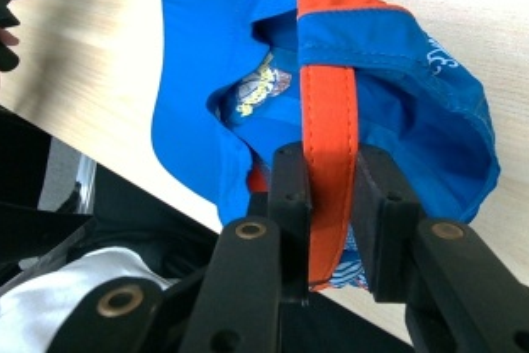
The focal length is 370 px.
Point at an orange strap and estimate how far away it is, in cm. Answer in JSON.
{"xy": [329, 128], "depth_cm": 10.3}
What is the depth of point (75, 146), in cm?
37.6
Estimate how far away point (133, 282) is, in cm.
6.0
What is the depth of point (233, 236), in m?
0.070
